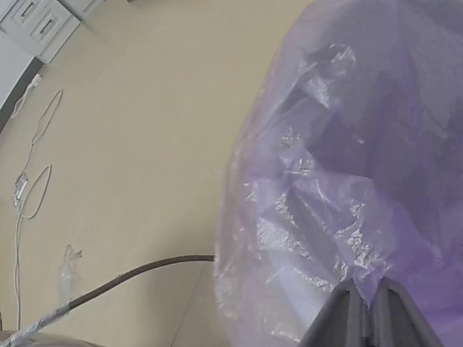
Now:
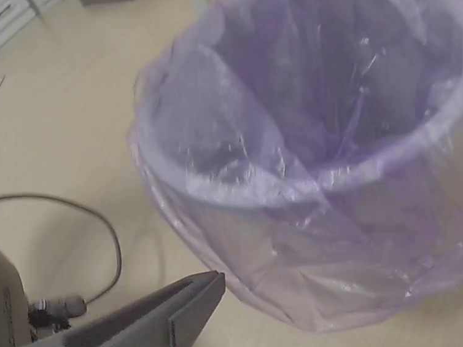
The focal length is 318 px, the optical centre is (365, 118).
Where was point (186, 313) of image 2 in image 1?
on the gripper
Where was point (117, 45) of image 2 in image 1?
[181, 36]
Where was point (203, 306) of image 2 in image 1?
on the gripper
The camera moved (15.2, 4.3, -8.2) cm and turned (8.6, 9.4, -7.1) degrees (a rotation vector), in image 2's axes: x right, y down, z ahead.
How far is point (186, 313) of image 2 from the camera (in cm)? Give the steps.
Same point in image 1: it moves with the camera, so can't triangulate
Depth ≈ 6.7 cm
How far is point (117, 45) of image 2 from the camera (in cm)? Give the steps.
Same point in image 1: (181, 36)
Lens distortion: too large to triangulate
Depth ≈ 81.0 cm
